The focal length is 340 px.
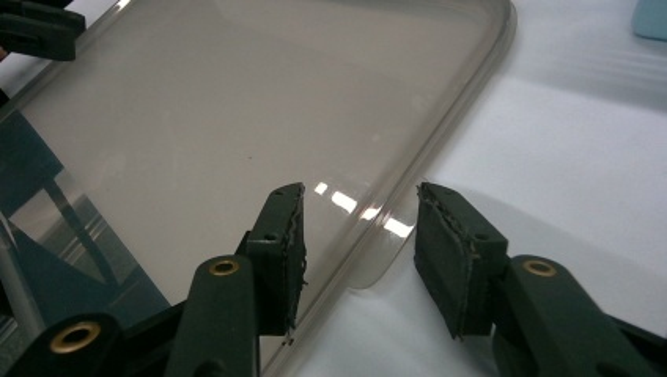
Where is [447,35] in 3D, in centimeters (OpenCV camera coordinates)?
(5.0, -6.7, 14.9)

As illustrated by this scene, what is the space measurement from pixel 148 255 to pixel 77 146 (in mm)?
115

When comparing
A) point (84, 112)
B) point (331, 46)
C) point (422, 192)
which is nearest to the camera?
point (422, 192)

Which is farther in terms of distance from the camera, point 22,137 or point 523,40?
point 22,137

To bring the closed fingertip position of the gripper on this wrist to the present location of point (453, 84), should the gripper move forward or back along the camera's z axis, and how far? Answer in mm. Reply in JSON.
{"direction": "forward", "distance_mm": 22}

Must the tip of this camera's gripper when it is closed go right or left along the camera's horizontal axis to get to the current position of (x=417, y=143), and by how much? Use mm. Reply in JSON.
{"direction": "right", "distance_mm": 23}

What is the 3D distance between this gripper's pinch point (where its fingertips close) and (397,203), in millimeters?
15

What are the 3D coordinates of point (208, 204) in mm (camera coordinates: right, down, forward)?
(-54, 7, 150)

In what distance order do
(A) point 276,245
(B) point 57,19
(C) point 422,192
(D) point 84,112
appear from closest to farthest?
(A) point 276,245, (C) point 422,192, (D) point 84,112, (B) point 57,19

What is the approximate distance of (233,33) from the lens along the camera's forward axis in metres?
0.21

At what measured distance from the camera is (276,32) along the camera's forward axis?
0.20 metres

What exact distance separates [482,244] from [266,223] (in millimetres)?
45

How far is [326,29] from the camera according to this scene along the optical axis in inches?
7.15

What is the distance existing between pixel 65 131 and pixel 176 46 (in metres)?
0.09

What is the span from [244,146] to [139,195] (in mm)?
60

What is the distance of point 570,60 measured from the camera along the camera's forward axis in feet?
0.41

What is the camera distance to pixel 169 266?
140 mm

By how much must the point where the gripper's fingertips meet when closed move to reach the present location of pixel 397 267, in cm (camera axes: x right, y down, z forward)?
(1.2, 1.9, -0.3)

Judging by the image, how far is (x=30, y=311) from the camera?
0.15m

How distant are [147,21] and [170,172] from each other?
0.560ft

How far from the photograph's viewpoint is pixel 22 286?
6.42 inches

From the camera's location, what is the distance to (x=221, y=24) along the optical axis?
8.79 inches

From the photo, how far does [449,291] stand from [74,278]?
165 millimetres

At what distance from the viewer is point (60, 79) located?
0.27 m

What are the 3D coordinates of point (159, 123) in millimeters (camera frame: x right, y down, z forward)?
(-98, -37, 192)

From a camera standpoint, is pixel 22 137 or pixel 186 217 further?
pixel 22 137
